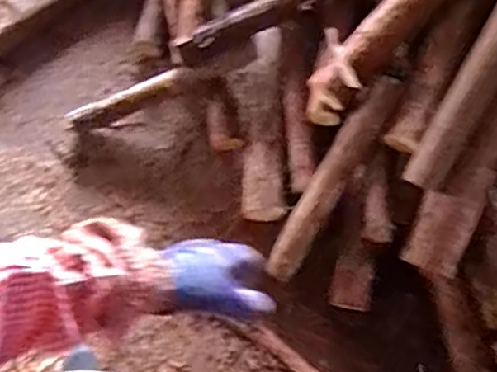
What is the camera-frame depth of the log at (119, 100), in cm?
147.0
